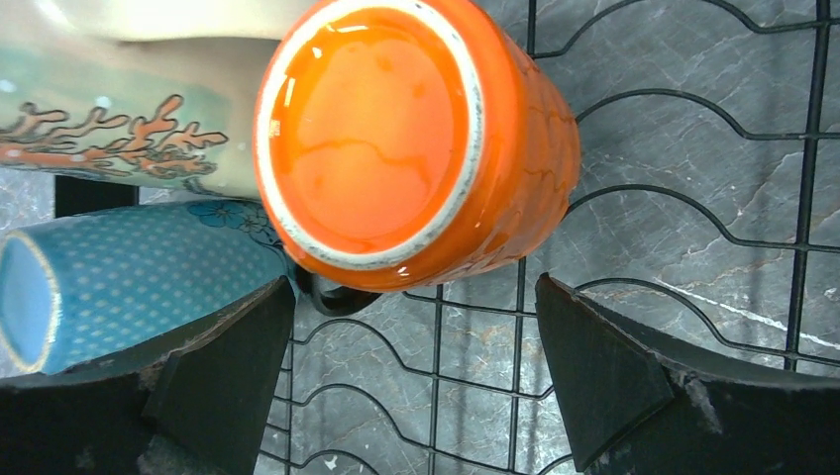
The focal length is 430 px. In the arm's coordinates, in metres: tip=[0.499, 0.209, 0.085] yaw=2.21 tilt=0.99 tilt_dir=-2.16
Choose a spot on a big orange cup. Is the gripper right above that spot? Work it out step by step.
Big orange cup: pixel (418, 143)
Where the gripper would land: (413, 286)
Offset right in the image ≈ 0.023 m
Offset up in the image ≈ 0.039 m
Image right, in the arm's axes = (cos(yaw), sin(yaw)) = (cos(2.21), sin(2.21)) = (-0.597, 0.803)
Image up, in the arm's axes = (-sin(yaw), cos(yaw)) = (-0.803, -0.597)
Move = offset right * image right + offset up * image up = 0.023 * (-0.597, 0.803) + 0.039 * (-0.803, -0.597) = (-0.045, -0.005) m
Target = tip + move = (0.499, 0.209) + (-0.045, -0.005) = (0.454, 0.204) m
Length of the move = sqrt((-0.045)^2 + (-0.005)^2) = 0.045 m
Lined up (within 0.02 m)? 0.045 >= 0.02, so no
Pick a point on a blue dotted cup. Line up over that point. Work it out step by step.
Blue dotted cup: pixel (121, 272)
Where the gripper would land: (413, 286)
Offset right in the image ≈ -0.100 m
Offset up in the image ≈ 0.005 m
Image right, in the arm's axes = (cos(yaw), sin(yaw)) = (cos(2.21), sin(2.21)) = (-0.597, 0.803)
Image up, in the arm's axes = (-sin(yaw), cos(yaw)) = (-0.803, -0.597)
Move = offset right * image right + offset up * image up = -0.100 * (-0.597, 0.803) + 0.005 * (-0.803, -0.597) = (0.056, -0.083) m
Target = tip + move = (0.499, 0.209) + (0.056, -0.083) = (0.555, 0.126) m
Length of the move = sqrt(0.056^2 + (-0.083)^2) = 0.100 m
Lined up before moving (within 0.02 m)? 0.100 >= 0.02, so no
